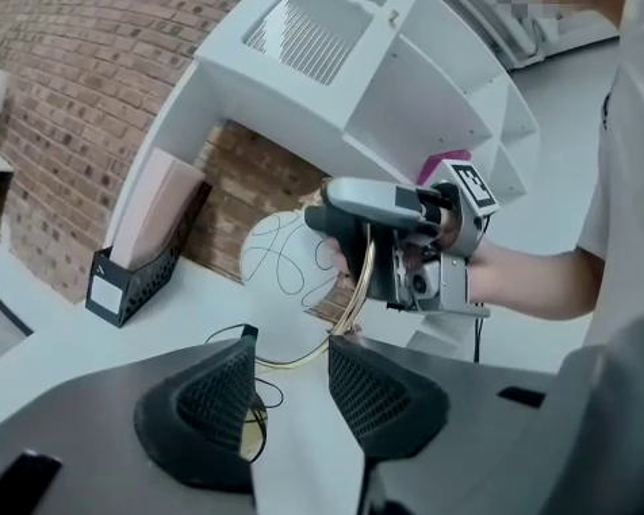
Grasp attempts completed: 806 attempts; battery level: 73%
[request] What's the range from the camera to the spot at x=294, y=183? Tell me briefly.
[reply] About 0.625 m.
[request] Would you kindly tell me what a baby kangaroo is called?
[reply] A joey
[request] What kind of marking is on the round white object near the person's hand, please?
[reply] Thin, dark curvy lines
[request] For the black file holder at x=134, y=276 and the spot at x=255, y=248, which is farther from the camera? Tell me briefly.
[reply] The black file holder at x=134, y=276, I'd say.
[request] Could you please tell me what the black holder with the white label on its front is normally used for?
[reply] Storing files or documents
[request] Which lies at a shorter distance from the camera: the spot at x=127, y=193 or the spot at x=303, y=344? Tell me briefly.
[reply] I'd say the spot at x=127, y=193.
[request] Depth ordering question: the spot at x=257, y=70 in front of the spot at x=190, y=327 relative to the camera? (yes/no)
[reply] Yes
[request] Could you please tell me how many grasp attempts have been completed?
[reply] 806 grasp attempts have been completed.
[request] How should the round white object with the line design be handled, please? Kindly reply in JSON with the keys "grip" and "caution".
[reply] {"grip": "hold it gently and steadily", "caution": "avoid squeezing or dropping it"}
